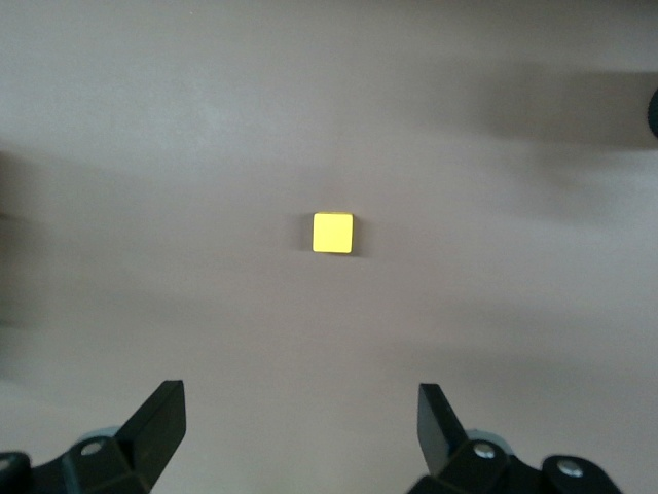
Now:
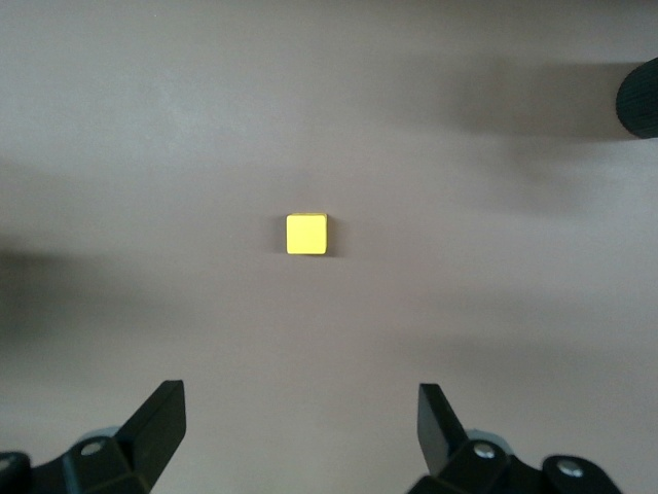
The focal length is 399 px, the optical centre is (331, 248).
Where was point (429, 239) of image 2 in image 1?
[453, 242]
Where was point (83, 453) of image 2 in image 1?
on the gripper
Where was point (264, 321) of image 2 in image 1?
[286, 318]
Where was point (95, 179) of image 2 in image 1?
[124, 172]
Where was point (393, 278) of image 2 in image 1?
[415, 279]
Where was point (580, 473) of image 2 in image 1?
on the gripper
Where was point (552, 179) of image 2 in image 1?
[579, 186]
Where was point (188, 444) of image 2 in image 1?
[205, 437]
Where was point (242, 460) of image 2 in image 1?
[257, 455]
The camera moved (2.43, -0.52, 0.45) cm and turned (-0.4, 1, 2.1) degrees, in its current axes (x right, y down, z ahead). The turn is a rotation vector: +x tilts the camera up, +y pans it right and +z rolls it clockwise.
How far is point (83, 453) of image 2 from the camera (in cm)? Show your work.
In image 1: it moves with the camera, so can't triangulate
Estimated depth ~ 10.4 cm
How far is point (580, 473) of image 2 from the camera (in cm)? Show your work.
In image 1: it moves with the camera, so can't triangulate
Estimated depth ~ 9.3 cm
